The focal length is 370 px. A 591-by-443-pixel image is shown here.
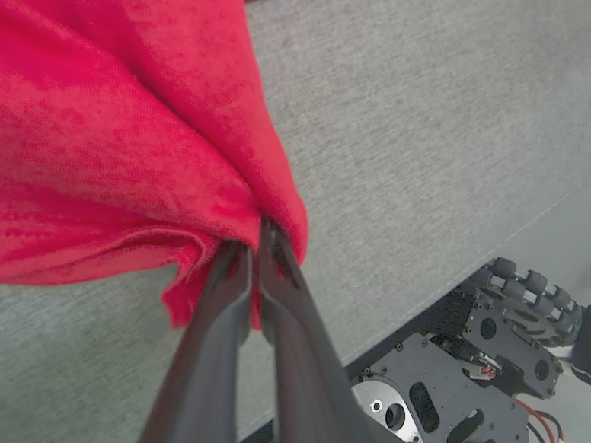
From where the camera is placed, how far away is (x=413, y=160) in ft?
0.532

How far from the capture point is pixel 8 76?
0.274 ft

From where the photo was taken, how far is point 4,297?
9.5 centimetres

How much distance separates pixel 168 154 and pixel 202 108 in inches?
0.69

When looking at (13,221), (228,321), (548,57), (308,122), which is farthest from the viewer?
(548,57)

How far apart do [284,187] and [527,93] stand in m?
0.151

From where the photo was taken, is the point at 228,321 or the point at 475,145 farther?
the point at 475,145

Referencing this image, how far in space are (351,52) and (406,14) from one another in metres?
0.033

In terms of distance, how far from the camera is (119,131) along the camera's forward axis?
96 mm

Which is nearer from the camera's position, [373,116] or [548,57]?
[373,116]

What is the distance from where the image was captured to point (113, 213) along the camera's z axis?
0.106 m

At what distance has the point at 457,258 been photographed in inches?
7.35

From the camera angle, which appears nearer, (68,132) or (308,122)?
(68,132)

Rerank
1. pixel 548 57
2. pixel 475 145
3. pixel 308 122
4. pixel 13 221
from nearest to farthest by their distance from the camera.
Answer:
pixel 13 221 < pixel 308 122 < pixel 475 145 < pixel 548 57

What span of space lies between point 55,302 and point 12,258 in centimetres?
1.8

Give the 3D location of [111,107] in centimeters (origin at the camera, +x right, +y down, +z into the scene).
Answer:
(-5.1, -3.2, 9.6)

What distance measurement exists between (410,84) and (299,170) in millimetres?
62

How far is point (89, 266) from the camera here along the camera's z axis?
0.349 ft

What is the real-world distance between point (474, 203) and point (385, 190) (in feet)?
0.180

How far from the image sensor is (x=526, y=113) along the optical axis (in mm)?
197

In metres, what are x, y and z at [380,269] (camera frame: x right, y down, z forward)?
(0.034, 0.020, 0.161)

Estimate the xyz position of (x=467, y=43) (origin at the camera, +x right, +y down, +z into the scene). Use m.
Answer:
(0.076, -0.079, 0.172)

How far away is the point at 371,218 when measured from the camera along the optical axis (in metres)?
0.155
